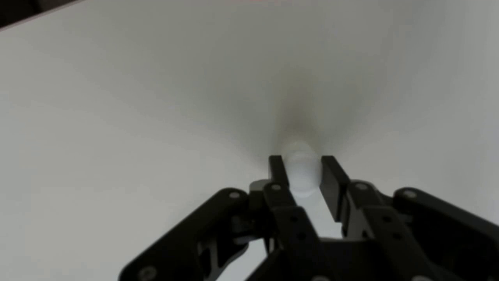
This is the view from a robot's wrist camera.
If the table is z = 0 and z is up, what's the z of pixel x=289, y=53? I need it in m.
0.000 meters

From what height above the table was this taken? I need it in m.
0.169 meters

